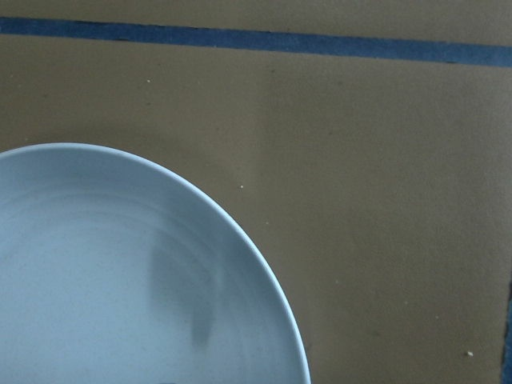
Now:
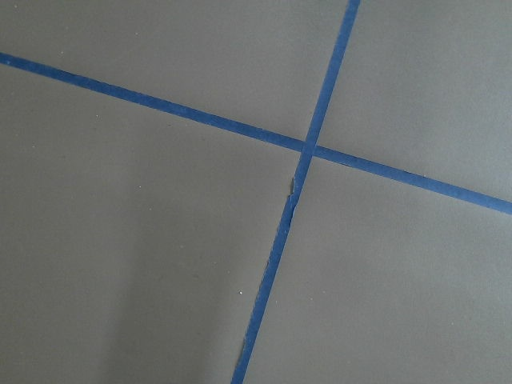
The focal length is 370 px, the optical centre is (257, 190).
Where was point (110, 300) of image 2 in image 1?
out of view
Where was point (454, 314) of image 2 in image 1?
out of view
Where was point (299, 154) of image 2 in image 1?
out of view
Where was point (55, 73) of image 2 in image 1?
[73, 26]
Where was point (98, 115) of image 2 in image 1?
[151, 79]
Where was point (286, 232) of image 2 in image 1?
out of view
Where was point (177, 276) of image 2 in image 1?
[339, 338]
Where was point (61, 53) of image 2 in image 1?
out of view
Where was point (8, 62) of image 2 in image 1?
out of view
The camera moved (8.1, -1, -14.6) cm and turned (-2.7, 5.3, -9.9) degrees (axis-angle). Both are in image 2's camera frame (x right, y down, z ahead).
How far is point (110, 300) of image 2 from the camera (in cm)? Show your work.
Same point in image 1: out of view, so can't triangulate
Depth ≈ 32.5 cm
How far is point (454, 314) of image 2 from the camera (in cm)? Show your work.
Same point in image 1: out of view, so can't triangulate
Depth ≈ 32.2 cm
